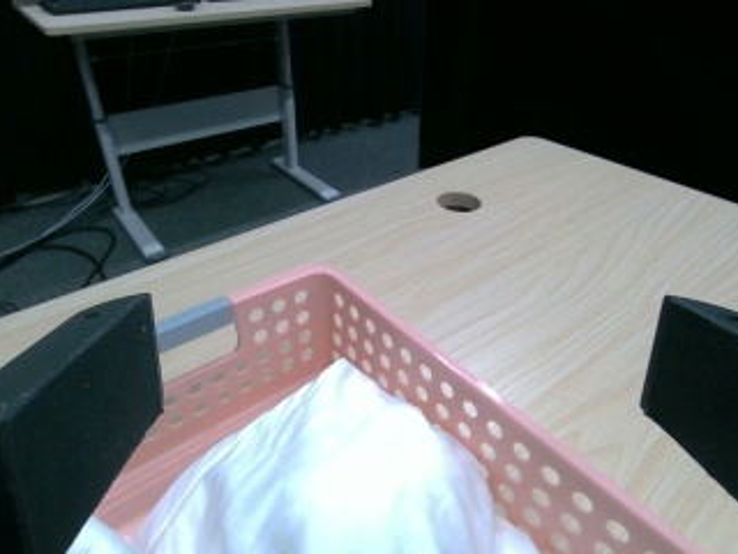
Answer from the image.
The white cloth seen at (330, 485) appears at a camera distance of 7.6 in.
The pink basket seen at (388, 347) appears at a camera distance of 11.0 in.
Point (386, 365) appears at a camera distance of 11.3 in.
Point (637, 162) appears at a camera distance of 57.6 in.
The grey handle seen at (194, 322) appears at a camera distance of 10.6 in.
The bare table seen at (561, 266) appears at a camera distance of 18.4 in.
